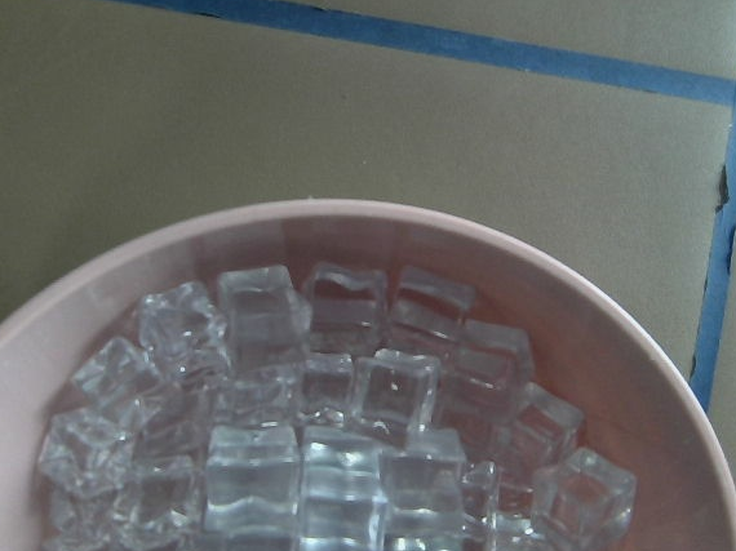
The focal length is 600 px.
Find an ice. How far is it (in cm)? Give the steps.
Pixel: (582, 496)
Opposite edges: (537, 530), (629, 472)
Size in pixels = sqrt((629 - 537)^2 + (530 - 472)^2) = 109 px
True size: about 3.3 cm
Depth = focal length * true size / size in pixels = 600 * 3.3 / 109 = 18.2 cm
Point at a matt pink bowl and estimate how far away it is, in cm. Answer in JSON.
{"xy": [597, 358], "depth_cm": 15.7}
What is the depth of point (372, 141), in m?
0.225
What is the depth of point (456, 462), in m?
0.176
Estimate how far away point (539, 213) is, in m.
0.234
